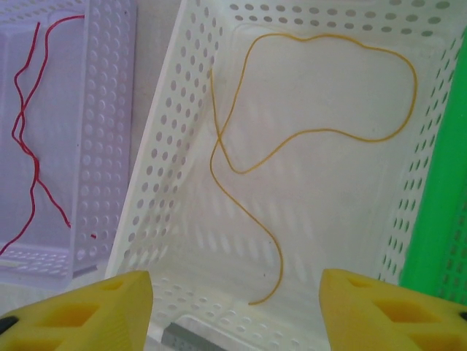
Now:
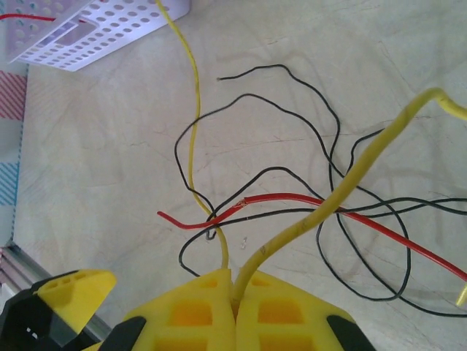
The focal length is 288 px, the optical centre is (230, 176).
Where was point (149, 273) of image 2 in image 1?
out of view
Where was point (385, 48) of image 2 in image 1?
out of view
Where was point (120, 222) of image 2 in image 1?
out of view
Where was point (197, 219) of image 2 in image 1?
out of view
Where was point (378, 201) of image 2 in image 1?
out of view
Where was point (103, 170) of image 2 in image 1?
out of view
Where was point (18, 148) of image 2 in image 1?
out of view
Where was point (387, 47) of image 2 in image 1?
out of view
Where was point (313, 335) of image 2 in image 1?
on the gripper
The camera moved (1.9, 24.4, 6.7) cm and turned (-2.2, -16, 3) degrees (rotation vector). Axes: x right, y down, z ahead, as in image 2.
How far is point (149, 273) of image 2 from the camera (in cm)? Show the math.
In image 1: out of view, so can't triangulate
Estimated depth ≈ 31.3 cm
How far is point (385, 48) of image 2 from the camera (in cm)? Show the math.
In image 1: out of view, so can't triangulate
Estimated depth ≈ 18.2 cm
